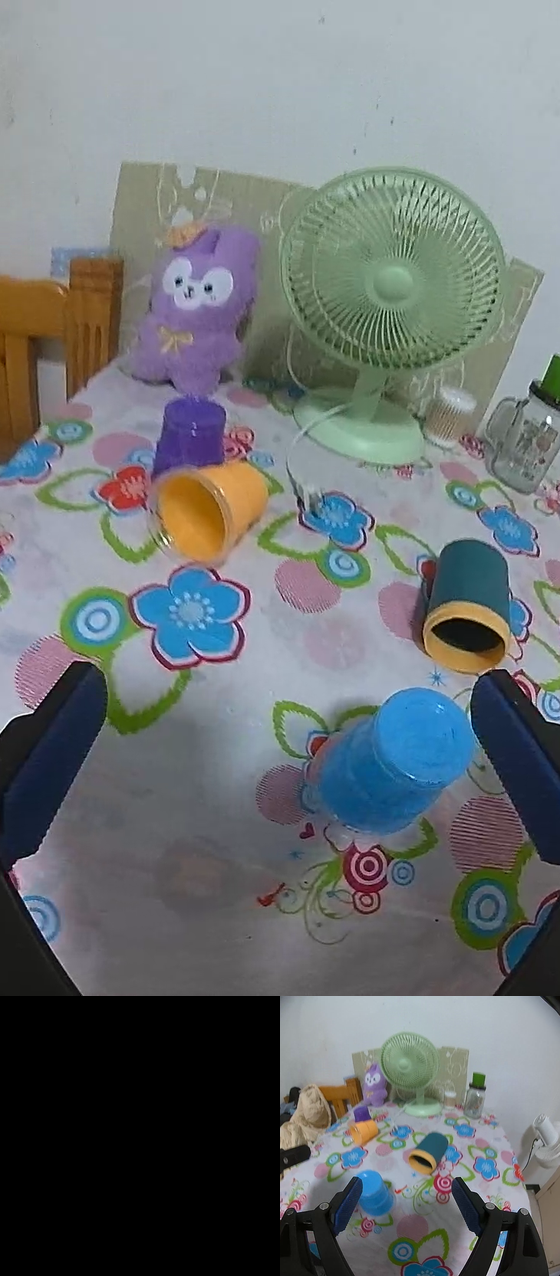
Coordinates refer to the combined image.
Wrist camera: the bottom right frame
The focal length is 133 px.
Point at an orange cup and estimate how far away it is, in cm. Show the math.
Position in the image: (364, 1131)
Opposite edges: (362, 1121), (366, 1143)
Apparent size = √((366 - 362)² + (1143 - 1121)²) = 22 px
Physical size ≈ 6.7 cm
Depth = focal length × physical size / apparent size = 133 × 6.7 / 22 = 40.5 cm
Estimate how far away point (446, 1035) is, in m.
0.423
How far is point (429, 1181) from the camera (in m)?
0.290
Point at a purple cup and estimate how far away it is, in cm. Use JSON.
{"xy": [361, 1113], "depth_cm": 41.7}
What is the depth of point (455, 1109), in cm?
56.5
